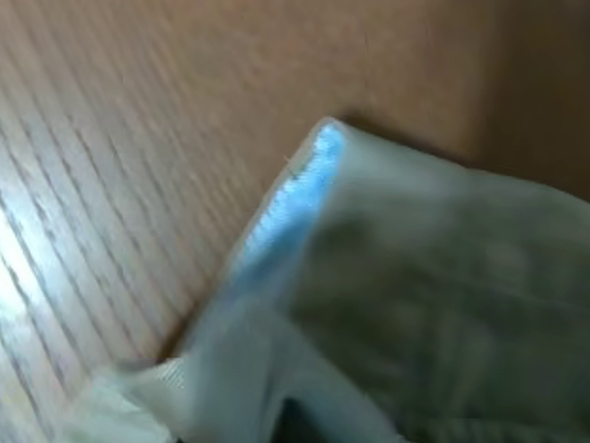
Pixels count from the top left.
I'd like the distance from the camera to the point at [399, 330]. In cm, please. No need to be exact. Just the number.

17

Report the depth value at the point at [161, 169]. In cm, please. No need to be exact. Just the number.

16

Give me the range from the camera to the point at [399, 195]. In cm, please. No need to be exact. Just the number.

16

